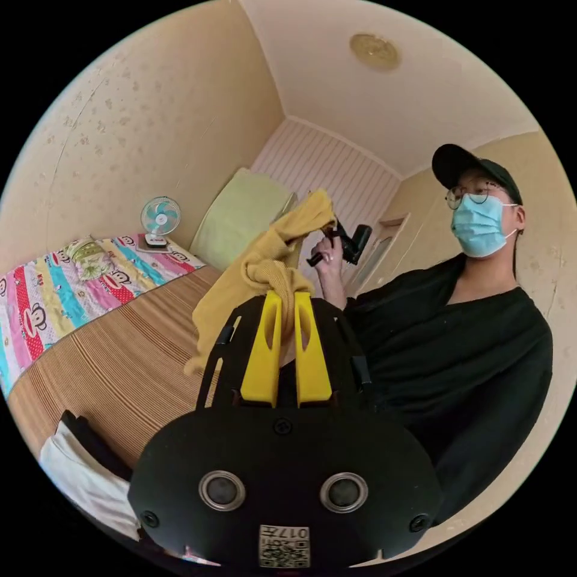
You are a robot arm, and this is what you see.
closest between the spot at (154, 299) and the spot at (299, 147): the spot at (154, 299)
real distance the spot at (299, 147) to the spot at (259, 155): 2.1 ft
distance the spot at (205, 229) to the spot at (346, 166): 7.5 ft
camera depth of the spot at (210, 248): 6.5 ft
